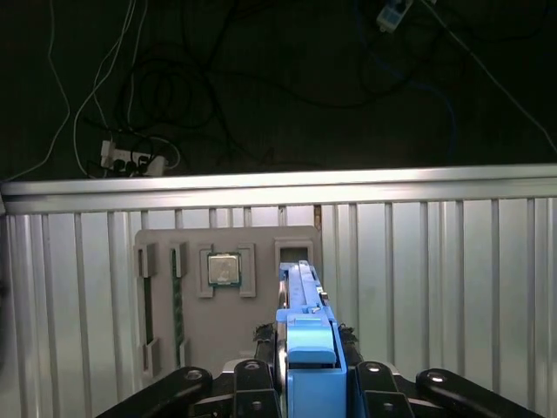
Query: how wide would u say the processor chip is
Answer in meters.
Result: 0.034 metres
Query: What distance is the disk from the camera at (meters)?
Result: 0.160 metres
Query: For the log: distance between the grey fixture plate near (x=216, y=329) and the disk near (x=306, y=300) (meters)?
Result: 0.261 metres
